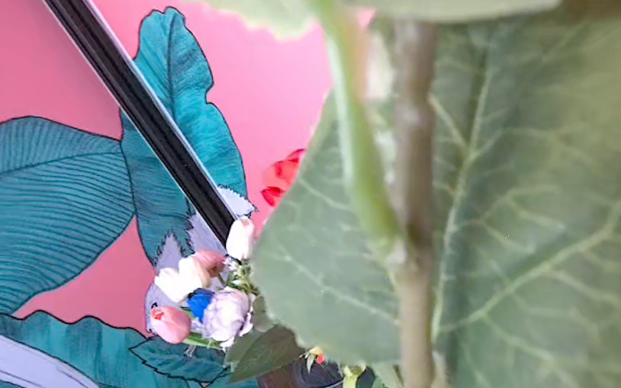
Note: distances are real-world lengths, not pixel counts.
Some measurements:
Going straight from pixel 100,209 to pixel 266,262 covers 739 millimetres.
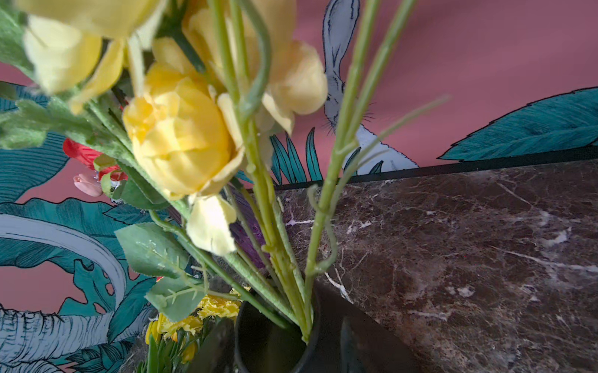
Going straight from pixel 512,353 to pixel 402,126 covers 294 millimetres.
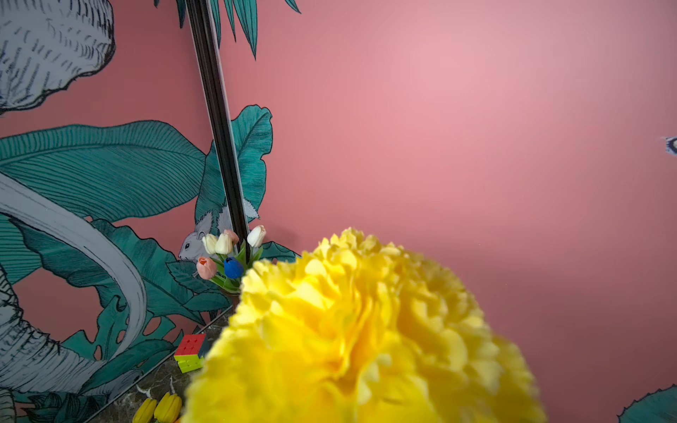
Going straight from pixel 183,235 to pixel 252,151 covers 273 millimetres.
